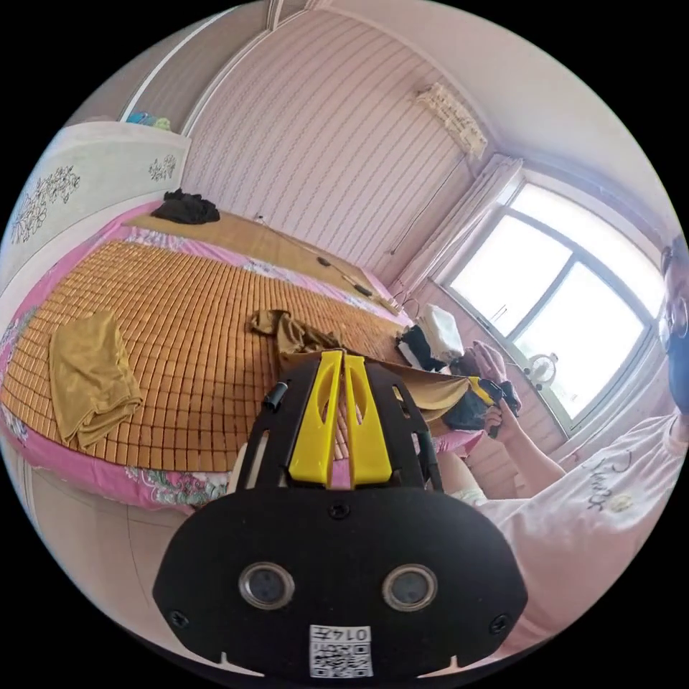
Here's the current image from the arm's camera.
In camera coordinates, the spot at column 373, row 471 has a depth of 6cm.
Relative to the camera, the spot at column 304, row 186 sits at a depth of 159cm.
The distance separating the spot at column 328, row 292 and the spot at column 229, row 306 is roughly 69cm.
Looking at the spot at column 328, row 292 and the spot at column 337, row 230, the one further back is the spot at column 337, row 230.
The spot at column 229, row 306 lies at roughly 65cm from the camera.
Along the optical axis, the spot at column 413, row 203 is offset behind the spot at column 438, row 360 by 98cm.
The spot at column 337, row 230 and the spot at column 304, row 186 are 60cm apart.
